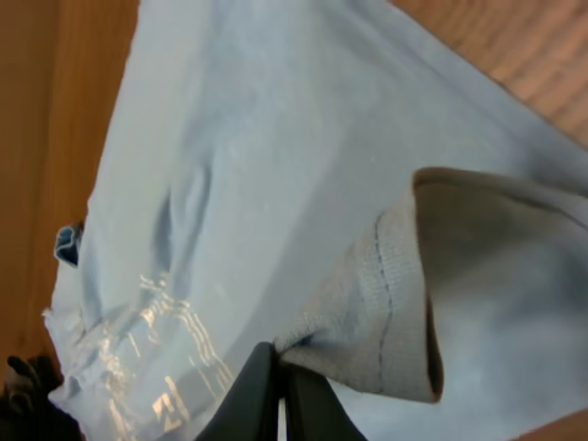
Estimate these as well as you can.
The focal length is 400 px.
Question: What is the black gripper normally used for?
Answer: Grasping and holding things

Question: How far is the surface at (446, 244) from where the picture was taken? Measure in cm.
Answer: Approx. 16.2 centimetres.

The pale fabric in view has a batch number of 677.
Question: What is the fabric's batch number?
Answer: The fabric's batch number is 677.

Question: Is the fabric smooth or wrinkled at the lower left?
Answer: Wrinkled

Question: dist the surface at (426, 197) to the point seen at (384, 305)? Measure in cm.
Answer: Approx. 7.3 centimetres.

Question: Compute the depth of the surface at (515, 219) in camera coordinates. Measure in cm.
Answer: Approx. 14.3 centimetres.

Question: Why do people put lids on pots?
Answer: Lids keep heat and steam in so food cooks faster.

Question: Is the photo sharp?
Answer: No, it looks somewhat soft and blurry.

